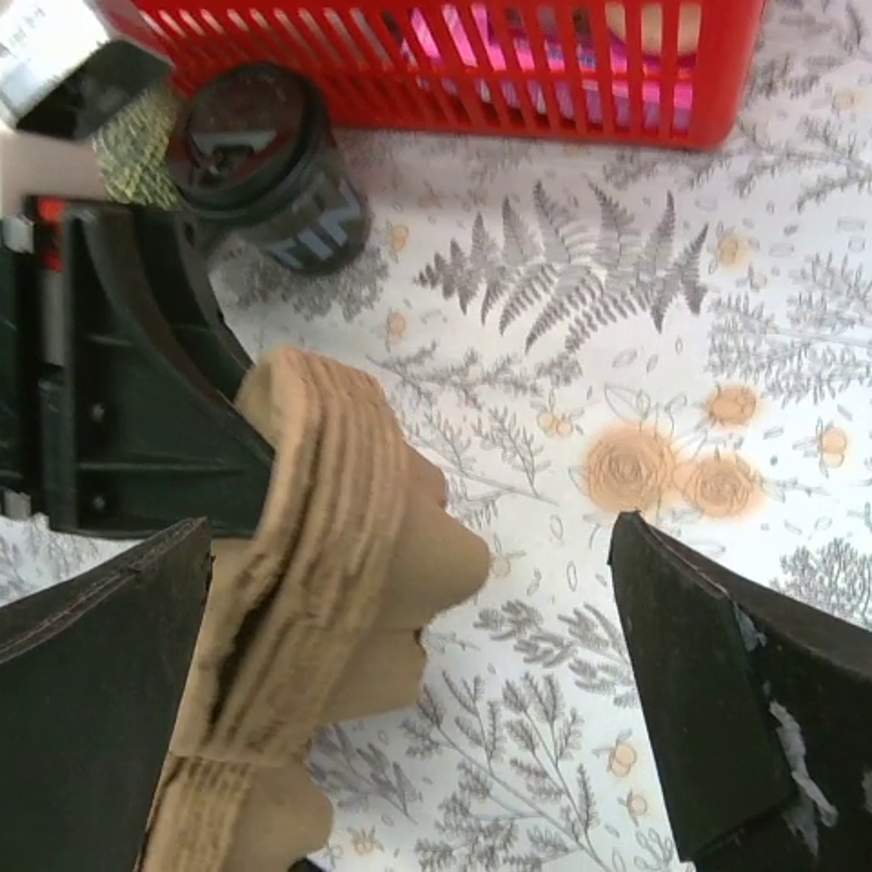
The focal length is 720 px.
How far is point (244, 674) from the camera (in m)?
0.165
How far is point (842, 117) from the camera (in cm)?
35.1
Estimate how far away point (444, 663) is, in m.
0.348
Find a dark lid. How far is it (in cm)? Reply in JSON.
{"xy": [244, 128], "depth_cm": 34.9}
